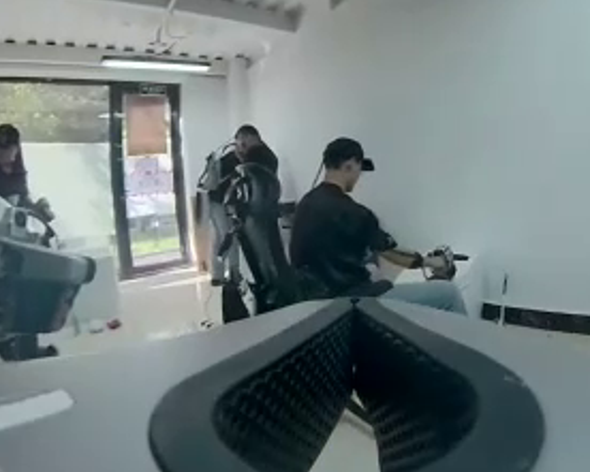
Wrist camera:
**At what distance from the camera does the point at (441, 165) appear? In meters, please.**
1.998 meters

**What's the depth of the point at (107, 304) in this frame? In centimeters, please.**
291.0 centimeters

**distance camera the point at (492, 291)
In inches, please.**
74.3 inches

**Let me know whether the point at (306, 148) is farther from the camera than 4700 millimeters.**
No

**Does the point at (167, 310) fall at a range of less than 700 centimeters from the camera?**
Yes

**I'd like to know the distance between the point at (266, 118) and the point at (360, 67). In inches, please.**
69.3 inches

